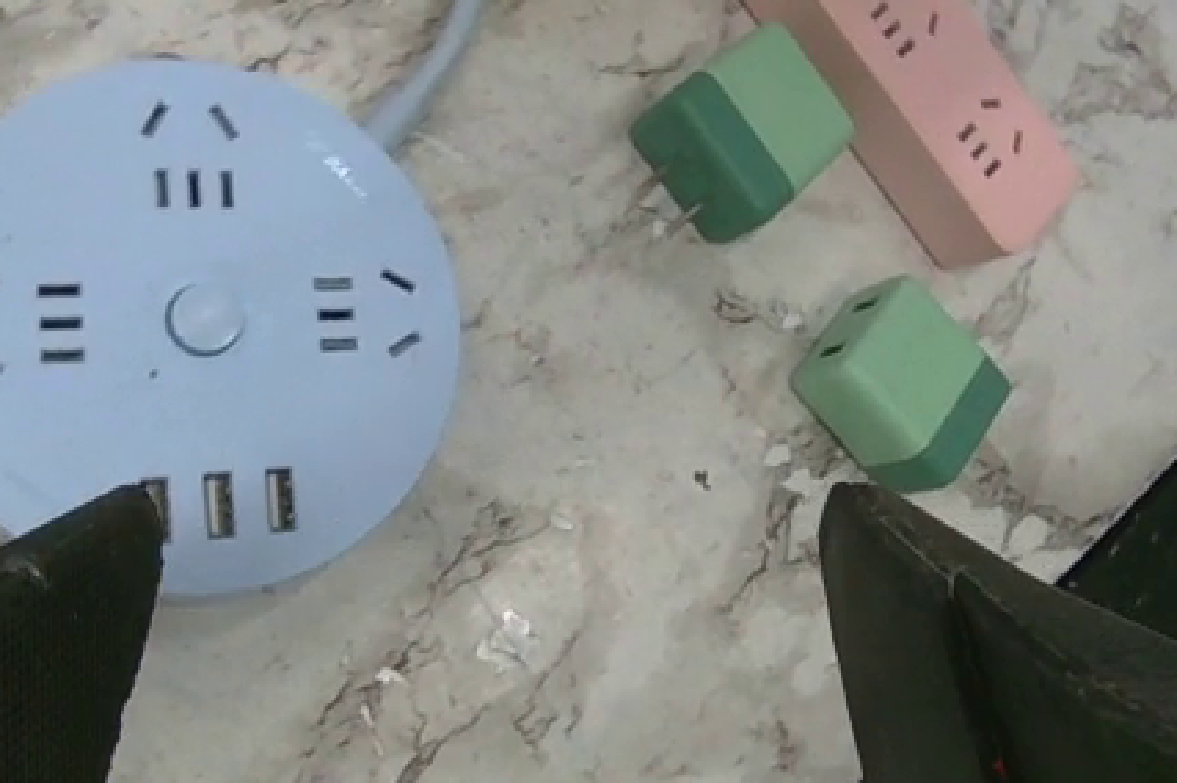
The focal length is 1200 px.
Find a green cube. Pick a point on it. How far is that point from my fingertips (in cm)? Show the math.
Where the fingertips would meet: at (489, 511), depth ≈ 14.9 cm
Green cube: at (902, 381), depth ≈ 30.9 cm
Ahead = object depth - fingertip depth = 30.9 - 14.9 = 16.0 cm
Right of the fingertips ≈ 9.9 cm
Down from the fingertips ≈ -1.3 cm
Total distance = √(ahead² + right² + down²) = √(16.0² + 9.9² + (-1.3)²) = 18.9 cm
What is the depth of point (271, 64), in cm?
28.0
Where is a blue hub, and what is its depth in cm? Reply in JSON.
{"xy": [177, 329], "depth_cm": 23.2}
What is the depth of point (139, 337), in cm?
22.9
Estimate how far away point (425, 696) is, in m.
0.27
